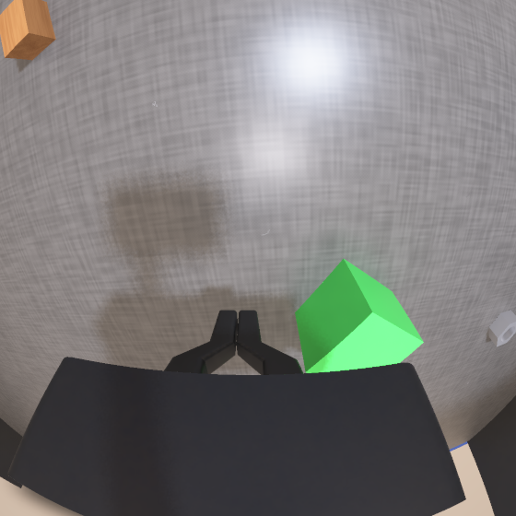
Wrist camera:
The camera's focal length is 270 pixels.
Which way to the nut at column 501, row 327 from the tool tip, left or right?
It's right for the nut at column 501, row 327.

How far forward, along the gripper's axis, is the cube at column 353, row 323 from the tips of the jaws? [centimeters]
Close to 0.7 cm.

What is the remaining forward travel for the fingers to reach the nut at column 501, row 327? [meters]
Approx. 0.047 m.

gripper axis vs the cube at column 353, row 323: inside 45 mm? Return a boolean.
False

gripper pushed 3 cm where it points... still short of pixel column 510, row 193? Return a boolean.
True

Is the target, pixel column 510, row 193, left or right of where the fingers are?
It's right for pixel column 510, row 193.

